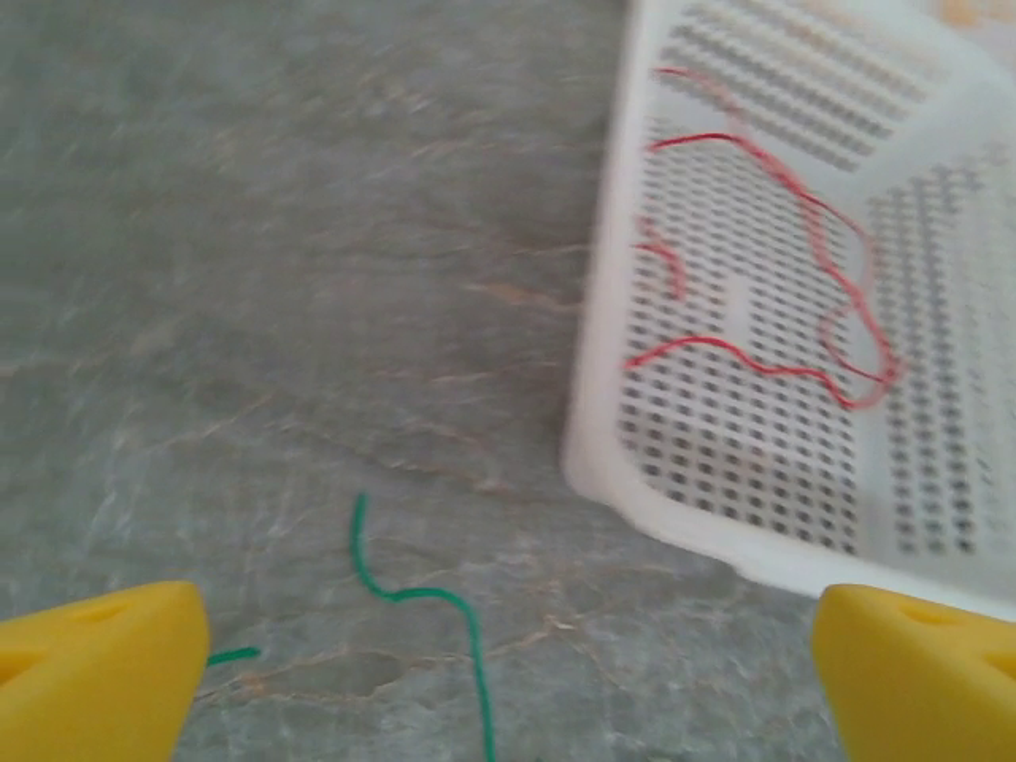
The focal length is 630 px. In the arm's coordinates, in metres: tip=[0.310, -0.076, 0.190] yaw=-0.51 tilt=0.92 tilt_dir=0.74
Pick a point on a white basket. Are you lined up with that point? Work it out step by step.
White basket: pixel (735, 464)
Going straight down, the gripper lands at: (347, 635)
Offset right in the picture ≈ 0.197 m
Offset up in the picture ≈ 0.085 m
Picture right, in the arm's axes = (cos(yaw), sin(yaw)) = (cos(-0.51), sin(-0.51)) = (0.873, -0.488)
Picture up, in the arm's axes = (-sin(yaw), cos(yaw)) = (0.488, 0.873)
Move = offset right * picture right + offset up * picture up = 0.197 * (0.873, -0.488) + 0.085 * (0.488, 0.873) = (0.213, -0.022) m
Goal = tip + move = (0.310, -0.076) + (0.213, -0.022) = (0.523, -0.098) m
Length of the move = sqrt(0.213^2 + (-0.022)^2) = 0.214 m
Lined up (within 0.02 m)? 0.214 >= 0.02, so no
